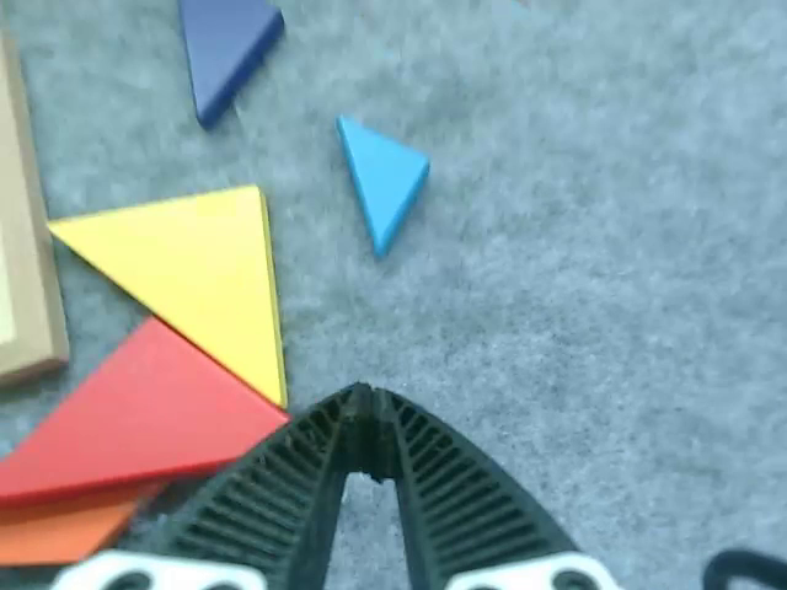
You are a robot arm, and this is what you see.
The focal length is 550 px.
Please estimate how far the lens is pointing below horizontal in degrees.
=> 76
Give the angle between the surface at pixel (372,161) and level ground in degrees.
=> 1
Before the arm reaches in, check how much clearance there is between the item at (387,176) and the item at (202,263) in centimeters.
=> 2.8
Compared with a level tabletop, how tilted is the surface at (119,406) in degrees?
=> 11
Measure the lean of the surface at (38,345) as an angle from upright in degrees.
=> 89
